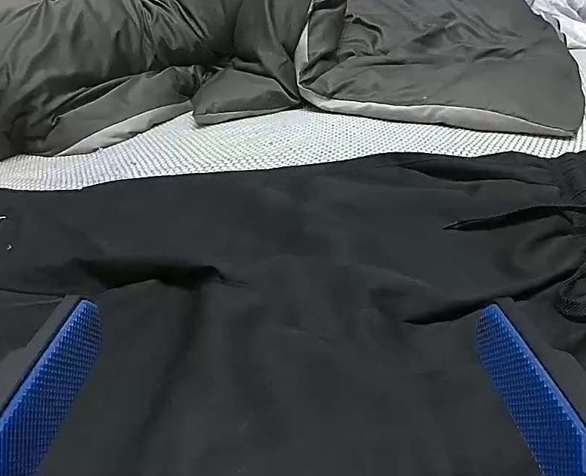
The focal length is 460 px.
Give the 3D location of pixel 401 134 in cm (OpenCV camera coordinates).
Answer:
(15.0, -13.9, 59.6)

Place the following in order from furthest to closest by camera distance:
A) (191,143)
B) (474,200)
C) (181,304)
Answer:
(191,143)
(474,200)
(181,304)

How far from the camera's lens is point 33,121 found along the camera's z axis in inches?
28.99

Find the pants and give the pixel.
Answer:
(304, 293)

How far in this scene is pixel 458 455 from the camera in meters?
0.167

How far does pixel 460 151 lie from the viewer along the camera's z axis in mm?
512

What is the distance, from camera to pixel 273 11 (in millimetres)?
805

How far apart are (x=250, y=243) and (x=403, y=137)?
31.8 centimetres

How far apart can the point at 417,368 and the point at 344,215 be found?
0.628ft

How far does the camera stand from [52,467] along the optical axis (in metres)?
0.177

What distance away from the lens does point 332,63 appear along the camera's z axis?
81.0 cm

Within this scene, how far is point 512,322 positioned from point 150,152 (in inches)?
25.52

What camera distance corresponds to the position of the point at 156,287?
0.292m

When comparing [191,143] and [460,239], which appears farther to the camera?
[191,143]

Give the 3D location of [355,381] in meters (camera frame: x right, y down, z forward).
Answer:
(0.030, 0.069, 0.209)

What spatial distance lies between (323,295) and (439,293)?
2.77 inches

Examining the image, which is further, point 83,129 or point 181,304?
point 83,129

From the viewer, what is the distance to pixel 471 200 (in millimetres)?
372
